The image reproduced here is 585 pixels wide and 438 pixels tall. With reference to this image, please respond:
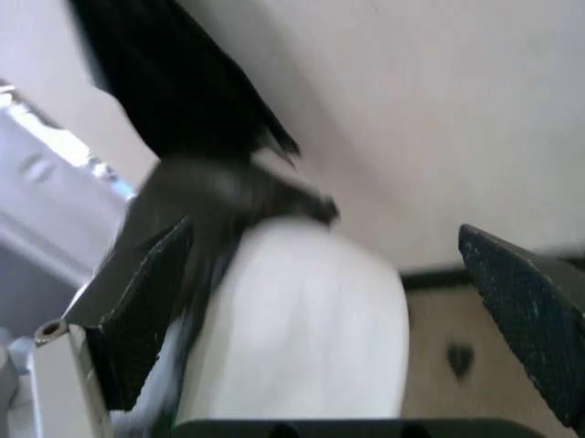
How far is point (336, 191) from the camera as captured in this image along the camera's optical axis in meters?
0.542

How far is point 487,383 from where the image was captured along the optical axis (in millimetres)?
479

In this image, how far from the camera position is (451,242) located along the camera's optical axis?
1.746 feet

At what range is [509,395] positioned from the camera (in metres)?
0.456

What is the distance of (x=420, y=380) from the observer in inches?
21.93

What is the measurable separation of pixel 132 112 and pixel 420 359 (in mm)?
593

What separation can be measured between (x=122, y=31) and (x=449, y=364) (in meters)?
0.642

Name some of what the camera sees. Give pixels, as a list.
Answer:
- trash bin (303,328)

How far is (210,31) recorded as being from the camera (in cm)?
39.6

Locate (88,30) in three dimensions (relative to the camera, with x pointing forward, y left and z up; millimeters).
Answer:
(355, 243, 172)

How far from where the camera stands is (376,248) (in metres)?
0.622

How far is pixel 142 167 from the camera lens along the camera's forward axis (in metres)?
0.712

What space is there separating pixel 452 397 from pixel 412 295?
170mm

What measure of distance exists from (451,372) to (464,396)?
3.6 centimetres

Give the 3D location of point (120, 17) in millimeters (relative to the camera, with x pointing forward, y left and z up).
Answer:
(354, 204, 183)
